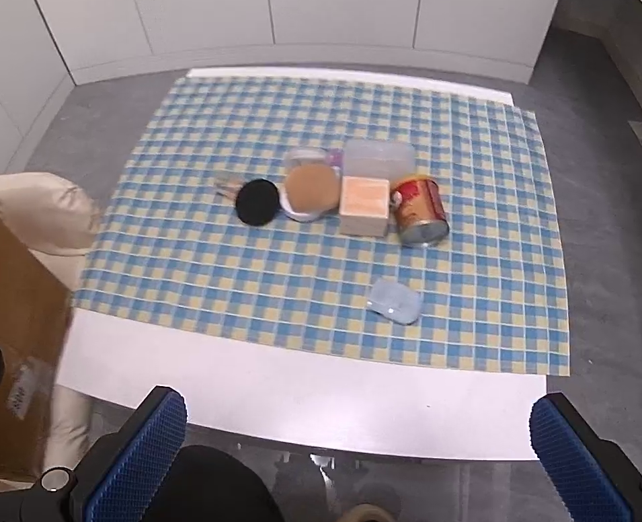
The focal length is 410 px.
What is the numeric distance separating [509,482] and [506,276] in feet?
1.801

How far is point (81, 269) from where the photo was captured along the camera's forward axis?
47.5 centimetres

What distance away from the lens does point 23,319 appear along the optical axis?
385 mm

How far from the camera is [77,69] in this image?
135.3 cm

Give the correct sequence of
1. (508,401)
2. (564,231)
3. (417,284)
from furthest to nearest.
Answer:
(564,231) → (417,284) → (508,401)

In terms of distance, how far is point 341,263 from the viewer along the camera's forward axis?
454 millimetres

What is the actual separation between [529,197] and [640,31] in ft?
5.078

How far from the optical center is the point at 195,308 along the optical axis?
0.438 meters

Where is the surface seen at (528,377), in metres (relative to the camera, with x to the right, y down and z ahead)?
(0.214, 0.120, 0.381)

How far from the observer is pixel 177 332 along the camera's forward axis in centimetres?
42.5

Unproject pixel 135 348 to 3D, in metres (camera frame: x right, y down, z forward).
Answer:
(-0.206, 0.094, 0.418)

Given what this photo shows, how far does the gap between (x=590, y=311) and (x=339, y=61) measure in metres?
1.114

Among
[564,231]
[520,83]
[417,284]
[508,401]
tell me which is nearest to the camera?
[508,401]

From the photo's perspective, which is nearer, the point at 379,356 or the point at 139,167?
the point at 379,356

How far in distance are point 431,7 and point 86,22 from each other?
1.205m

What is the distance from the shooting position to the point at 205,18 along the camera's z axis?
1181 millimetres

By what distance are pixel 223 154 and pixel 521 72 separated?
3.953 feet

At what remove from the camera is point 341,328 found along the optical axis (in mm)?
419

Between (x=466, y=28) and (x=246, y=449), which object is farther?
(x=466, y=28)

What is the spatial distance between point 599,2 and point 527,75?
2.554ft

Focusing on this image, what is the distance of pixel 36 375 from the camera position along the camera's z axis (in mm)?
400

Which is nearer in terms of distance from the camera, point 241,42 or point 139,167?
point 139,167

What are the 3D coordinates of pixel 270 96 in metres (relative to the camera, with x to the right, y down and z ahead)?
(-0.079, -0.249, 0.593)
